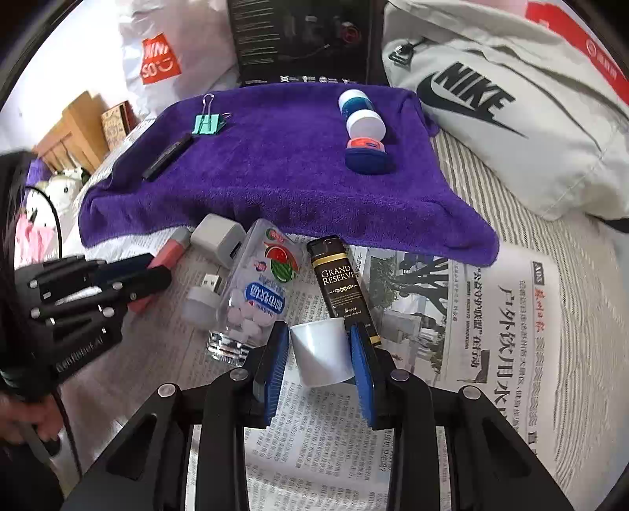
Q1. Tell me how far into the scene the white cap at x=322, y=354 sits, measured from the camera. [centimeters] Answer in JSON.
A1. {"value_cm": 10.2}

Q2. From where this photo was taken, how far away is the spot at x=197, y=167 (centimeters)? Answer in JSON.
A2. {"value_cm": 21.2}

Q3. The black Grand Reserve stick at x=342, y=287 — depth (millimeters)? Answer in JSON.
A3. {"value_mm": 142}

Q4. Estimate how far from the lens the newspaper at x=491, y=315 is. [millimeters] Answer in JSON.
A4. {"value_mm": 134}

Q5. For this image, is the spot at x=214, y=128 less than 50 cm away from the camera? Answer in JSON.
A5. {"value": true}

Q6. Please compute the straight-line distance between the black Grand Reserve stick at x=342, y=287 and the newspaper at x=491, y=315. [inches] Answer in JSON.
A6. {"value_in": 4.3}

